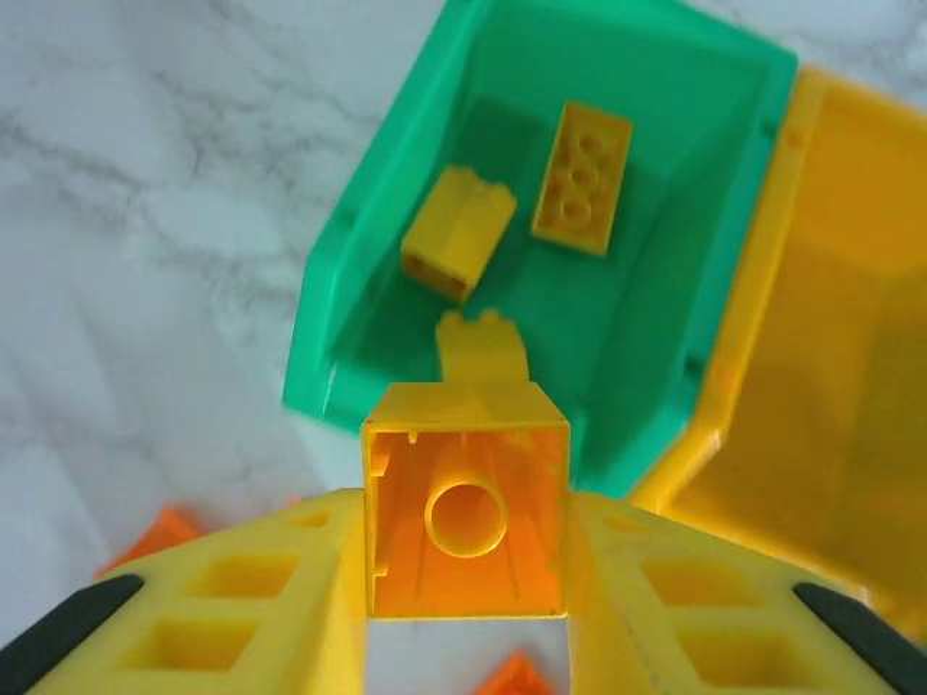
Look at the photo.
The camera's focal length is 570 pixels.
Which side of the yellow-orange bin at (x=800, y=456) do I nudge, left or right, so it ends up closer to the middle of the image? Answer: right
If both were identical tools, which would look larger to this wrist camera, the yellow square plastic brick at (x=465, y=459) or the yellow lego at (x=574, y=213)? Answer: the yellow square plastic brick
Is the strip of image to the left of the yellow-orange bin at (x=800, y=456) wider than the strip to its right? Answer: yes
